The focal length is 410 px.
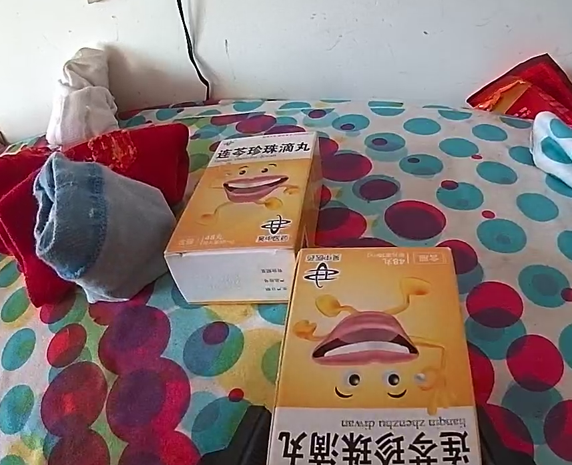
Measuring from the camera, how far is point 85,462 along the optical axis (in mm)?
118

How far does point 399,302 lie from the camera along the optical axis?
0.112 metres

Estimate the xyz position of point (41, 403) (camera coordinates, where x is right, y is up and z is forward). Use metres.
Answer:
(-0.111, -0.066, 0.141)

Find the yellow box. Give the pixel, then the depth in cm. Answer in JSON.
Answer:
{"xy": [375, 385], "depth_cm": 9.2}

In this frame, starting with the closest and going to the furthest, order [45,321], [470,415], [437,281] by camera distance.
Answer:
1. [470,415]
2. [437,281]
3. [45,321]

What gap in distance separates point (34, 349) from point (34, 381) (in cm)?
1.9

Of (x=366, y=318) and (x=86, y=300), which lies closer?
(x=366, y=318)

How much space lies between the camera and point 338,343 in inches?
4.10

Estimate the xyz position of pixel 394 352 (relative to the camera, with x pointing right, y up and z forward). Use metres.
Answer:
(0.028, -0.031, 0.099)

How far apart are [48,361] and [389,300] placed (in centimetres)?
15.4

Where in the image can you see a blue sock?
(91, 232)

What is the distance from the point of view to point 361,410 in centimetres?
8.7

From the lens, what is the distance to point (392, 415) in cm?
8.5

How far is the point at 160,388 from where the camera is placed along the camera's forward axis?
0.456 ft

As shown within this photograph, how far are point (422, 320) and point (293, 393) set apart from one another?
0.136ft

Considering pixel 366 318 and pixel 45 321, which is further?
pixel 45 321

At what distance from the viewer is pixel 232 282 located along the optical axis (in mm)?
159

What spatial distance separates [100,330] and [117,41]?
0.350 meters

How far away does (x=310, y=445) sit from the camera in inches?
3.25
